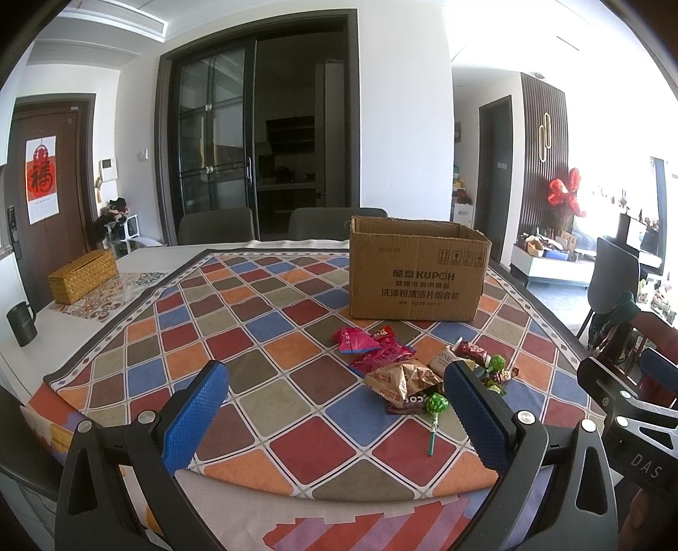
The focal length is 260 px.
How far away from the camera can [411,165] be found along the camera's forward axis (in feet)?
4.724

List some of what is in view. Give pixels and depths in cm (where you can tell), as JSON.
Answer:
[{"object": "checkered tablecloth", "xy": [271, 339], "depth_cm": 39.9}, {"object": "open cardboard box", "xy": [418, 271], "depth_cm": 39.5}, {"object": "green lollipop", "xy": [437, 405], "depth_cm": 25.2}, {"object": "woven tissue box", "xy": [83, 276]}, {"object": "brown bag", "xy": [396, 377], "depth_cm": 26.3}, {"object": "dark mug", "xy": [21, 324]}]

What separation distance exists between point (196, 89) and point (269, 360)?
6.985ft

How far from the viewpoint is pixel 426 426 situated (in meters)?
0.247

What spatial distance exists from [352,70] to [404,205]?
95.5cm

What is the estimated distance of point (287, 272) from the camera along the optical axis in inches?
25.57

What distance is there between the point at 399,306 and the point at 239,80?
6.348 feet

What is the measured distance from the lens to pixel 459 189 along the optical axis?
3.461 meters

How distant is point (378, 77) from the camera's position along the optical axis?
47.10 inches

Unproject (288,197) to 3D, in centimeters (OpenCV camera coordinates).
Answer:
(-65.7, -126.8, 345.3)

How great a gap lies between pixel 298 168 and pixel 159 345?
138.48 inches

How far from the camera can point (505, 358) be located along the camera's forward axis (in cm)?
33.2

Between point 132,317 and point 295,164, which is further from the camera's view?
point 295,164

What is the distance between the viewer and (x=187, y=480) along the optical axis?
17.5cm

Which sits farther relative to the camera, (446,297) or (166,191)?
(166,191)

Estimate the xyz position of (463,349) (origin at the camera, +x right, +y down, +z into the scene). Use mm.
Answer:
(186, 88, 341)

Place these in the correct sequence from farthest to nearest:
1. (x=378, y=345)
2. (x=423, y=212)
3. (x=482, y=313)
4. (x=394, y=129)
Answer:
(x=423, y=212) → (x=394, y=129) → (x=482, y=313) → (x=378, y=345)

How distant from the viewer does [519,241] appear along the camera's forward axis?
2150mm
